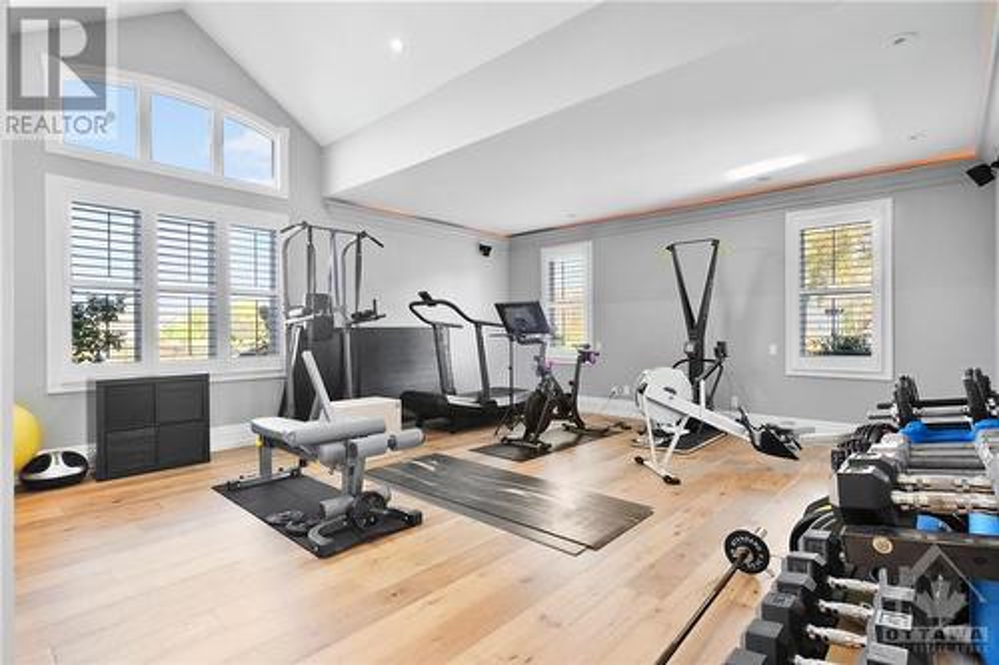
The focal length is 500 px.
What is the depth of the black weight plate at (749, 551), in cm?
245.5
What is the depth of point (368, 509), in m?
3.04
